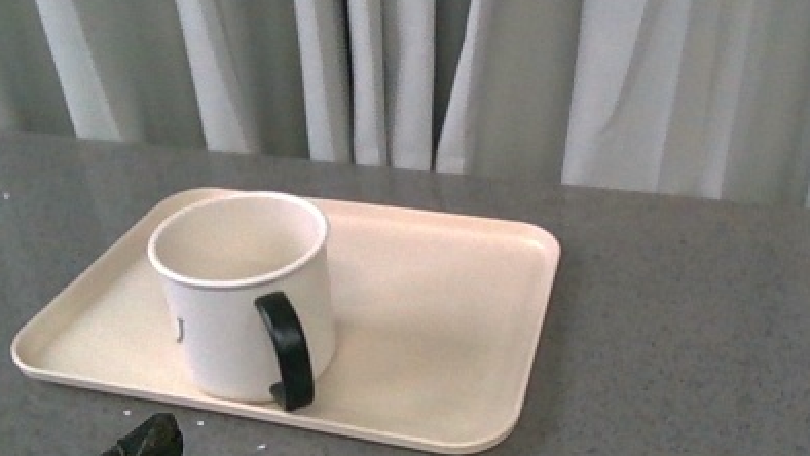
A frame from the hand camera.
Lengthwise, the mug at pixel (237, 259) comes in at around 0.119 m.
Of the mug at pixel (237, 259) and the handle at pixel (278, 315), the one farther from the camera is the mug.
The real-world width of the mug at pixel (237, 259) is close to 0.082 m.
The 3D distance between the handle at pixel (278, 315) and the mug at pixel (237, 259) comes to 0.099 m.
